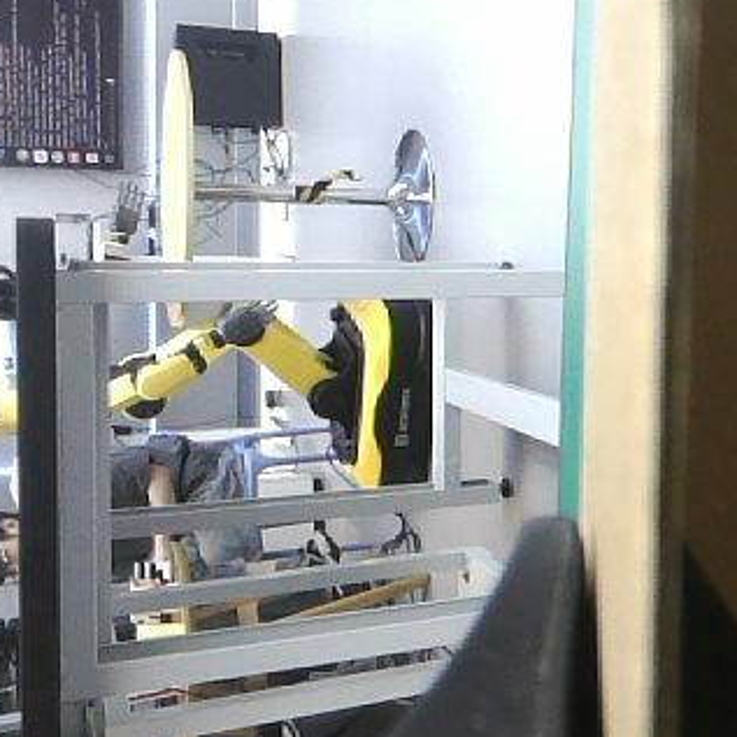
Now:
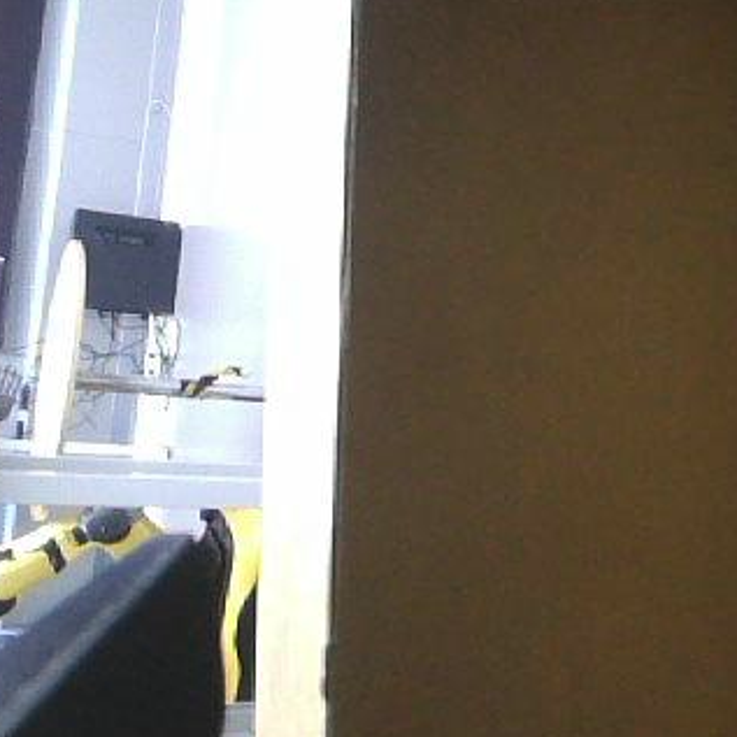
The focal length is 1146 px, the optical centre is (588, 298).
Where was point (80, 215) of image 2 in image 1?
[180, 30]
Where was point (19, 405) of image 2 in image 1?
[147, 223]
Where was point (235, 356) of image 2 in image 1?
[346, 162]
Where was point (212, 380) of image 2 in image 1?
[326, 184]
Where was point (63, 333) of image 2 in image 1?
[178, 143]
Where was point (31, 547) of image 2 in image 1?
[172, 351]
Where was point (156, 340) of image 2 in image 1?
[269, 153]
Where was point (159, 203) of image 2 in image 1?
[255, 14]
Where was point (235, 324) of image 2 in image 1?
[344, 131]
